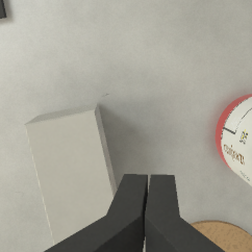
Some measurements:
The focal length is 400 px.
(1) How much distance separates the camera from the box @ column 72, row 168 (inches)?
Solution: 8.6 in
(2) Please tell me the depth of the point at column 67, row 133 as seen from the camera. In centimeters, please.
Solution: 21.5 cm
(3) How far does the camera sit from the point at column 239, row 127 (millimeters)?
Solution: 220 mm
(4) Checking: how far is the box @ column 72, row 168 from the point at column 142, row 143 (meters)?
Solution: 0.061 m
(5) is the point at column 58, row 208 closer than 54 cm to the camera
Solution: Yes
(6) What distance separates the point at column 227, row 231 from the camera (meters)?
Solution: 0.271 m
